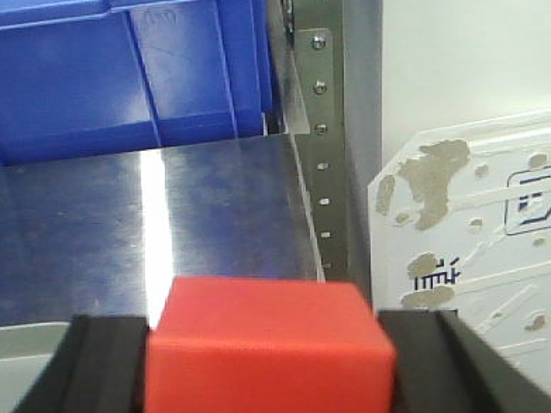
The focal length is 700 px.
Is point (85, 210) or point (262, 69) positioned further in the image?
point (262, 69)

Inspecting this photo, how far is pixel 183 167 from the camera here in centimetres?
53.3

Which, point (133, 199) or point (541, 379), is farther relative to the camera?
point (541, 379)

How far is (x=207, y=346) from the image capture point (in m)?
0.087

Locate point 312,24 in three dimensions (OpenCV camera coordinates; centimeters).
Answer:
(3.5, -17.4, 66.0)

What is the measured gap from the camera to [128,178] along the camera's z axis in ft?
1.737

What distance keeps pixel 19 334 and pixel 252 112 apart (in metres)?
0.261

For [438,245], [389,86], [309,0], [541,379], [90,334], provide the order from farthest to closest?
[541,379] > [438,245] > [389,86] > [309,0] > [90,334]

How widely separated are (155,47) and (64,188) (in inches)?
5.02

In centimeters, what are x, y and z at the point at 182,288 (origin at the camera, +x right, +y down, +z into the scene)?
(-1.4, 1.2, 10.5)

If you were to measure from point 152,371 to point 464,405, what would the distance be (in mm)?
41

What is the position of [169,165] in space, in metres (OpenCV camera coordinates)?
(-0.082, -0.032, 0.537)

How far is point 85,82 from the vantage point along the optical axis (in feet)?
1.732

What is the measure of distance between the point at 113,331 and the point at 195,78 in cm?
44.5

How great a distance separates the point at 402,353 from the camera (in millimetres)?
110

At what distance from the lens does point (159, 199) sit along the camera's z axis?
50.5 centimetres

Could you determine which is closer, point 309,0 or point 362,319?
point 362,319

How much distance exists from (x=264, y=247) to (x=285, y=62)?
0.859ft

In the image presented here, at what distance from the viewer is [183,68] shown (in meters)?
0.527

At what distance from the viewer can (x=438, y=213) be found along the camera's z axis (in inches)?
36.08

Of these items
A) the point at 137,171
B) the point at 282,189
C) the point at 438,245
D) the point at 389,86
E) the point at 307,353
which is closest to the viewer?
the point at 307,353

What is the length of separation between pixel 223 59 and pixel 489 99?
1.379 feet

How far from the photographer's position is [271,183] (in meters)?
0.505
